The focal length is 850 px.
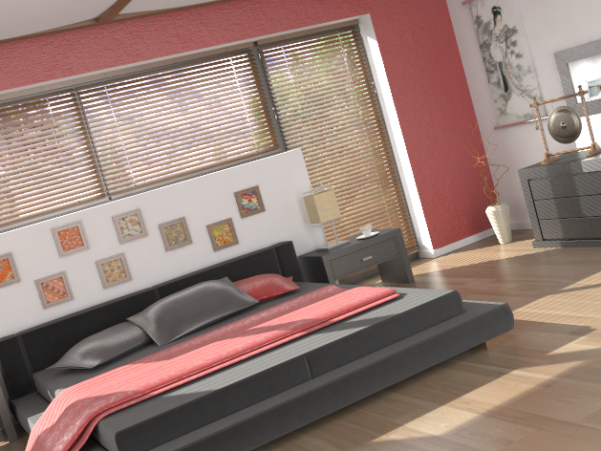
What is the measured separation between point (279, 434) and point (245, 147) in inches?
130

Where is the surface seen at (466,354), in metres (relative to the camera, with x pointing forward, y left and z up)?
(4.23, -0.84, -0.65)

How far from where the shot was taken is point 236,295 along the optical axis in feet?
17.7

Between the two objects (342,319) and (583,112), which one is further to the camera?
(583,112)

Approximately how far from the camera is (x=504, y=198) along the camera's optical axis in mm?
7381

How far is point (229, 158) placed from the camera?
6.56m

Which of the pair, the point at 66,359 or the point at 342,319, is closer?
the point at 342,319

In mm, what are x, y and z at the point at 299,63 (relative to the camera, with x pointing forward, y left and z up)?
(6834, 6, 1305)

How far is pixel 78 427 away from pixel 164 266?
2280 mm

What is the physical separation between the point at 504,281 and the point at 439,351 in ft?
5.49

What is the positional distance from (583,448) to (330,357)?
140 centimetres

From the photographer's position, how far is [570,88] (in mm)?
6311

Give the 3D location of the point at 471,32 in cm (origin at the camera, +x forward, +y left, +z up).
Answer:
(712, -145, 164)

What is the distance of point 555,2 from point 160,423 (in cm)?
439

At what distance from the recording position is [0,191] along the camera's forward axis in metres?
5.81

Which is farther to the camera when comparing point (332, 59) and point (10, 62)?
point (332, 59)

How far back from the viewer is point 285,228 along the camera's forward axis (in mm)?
6425

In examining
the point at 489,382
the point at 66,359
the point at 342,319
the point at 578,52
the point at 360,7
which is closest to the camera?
the point at 489,382

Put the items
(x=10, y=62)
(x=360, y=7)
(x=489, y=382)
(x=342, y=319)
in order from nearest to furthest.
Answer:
(x=489, y=382) → (x=342, y=319) → (x=10, y=62) → (x=360, y=7)

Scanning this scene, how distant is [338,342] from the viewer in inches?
157

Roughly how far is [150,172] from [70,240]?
33.6 inches

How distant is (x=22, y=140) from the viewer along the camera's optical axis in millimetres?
5939

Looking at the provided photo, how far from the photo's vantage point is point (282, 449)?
12.0 feet
